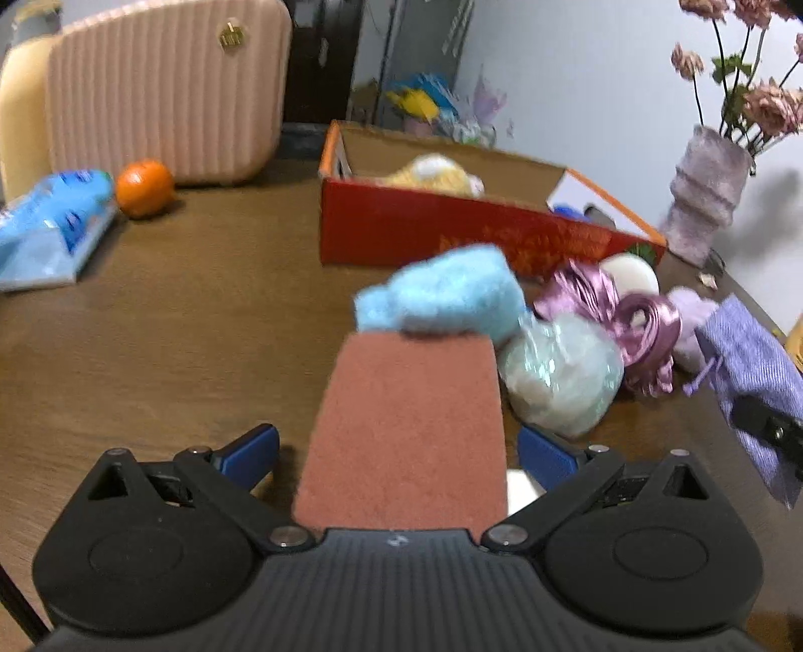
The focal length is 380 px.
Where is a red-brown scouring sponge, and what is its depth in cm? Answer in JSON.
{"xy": [407, 427], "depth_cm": 12.7}
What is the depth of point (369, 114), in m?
3.575
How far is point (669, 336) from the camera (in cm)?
17.8
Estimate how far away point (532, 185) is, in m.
0.474
